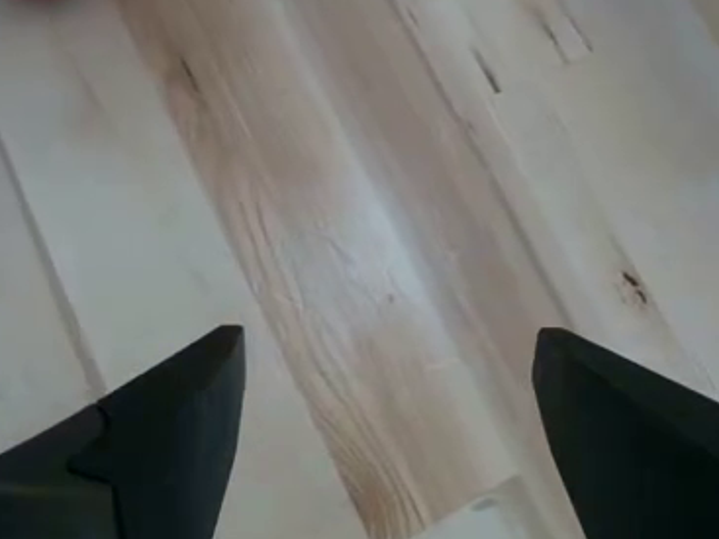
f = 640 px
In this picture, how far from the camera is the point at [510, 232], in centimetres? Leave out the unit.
18.6
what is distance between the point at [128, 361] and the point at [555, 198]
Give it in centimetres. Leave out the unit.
12.8
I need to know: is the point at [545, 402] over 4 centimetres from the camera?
yep
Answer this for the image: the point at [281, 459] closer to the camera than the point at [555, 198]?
yep
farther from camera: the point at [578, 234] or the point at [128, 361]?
point at [578, 234]
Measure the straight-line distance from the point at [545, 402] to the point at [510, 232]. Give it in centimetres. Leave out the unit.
8.9
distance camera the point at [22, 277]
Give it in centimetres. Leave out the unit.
15.8
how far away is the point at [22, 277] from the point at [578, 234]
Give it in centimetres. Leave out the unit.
15.4
